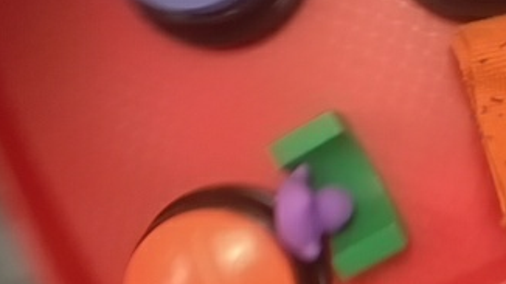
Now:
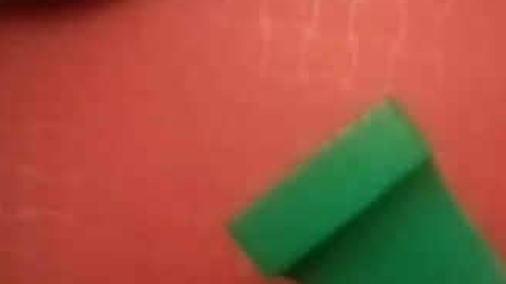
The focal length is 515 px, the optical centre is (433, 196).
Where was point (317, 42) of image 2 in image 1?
[319, 83]
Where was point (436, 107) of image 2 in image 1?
[366, 119]
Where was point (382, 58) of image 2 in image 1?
[346, 94]
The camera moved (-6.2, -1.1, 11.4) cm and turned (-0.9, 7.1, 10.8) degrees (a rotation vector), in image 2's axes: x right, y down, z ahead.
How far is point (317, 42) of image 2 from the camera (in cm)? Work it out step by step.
In image 1: (319, 83)
Lens distortion: small
Without the rotation = (319, 83) rotated by (0.9, -7.1, -10.8) degrees = (229, 101)
Shift in x = 229 - 317 = -88 px
Pixels from centre = 229 - 433 = -204 px
Depth = (focal length × move right - pixels from centre × move ahead) / shift = (515 × (-6.2) - (-204) × 11.4) / (-88) = (-3193 - (-2325.6)) / (-88) = -867.4 / (-88) = 9.9 cm
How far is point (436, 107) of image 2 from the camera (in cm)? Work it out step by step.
In image 1: (366, 119)
Lens distortion: small
Without the rotation = (366, 119) rotated by (0.9, -7.1, -10.8) degrees = (285, 129)
Shift in x = 285 - 436 = -151 px
Pixels from centre = 285 - 433 = -148 px
Depth = (focal length × move right - pixels from centre × move ahead) / shift = (515 × (-6.2) - (-148) × 11.4) / (-151) = (-3193 - (-1687.2)) / (-151) = -1505.8 / (-151) = 10.0 cm
